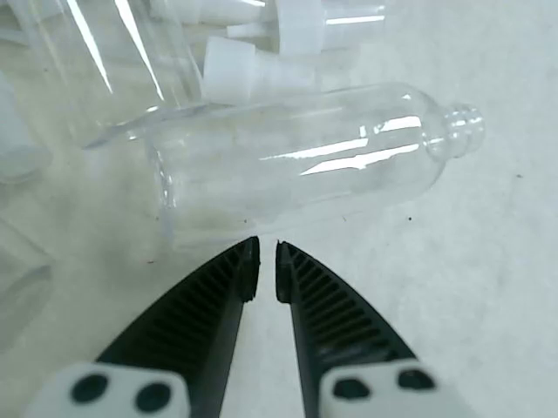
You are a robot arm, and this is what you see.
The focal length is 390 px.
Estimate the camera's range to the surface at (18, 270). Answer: about 0.148 m
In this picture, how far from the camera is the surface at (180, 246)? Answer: about 0.160 m
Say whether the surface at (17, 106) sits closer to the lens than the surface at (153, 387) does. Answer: no
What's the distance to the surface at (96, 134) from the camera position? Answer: about 0.159 m
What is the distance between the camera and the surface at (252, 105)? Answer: about 0.173 m
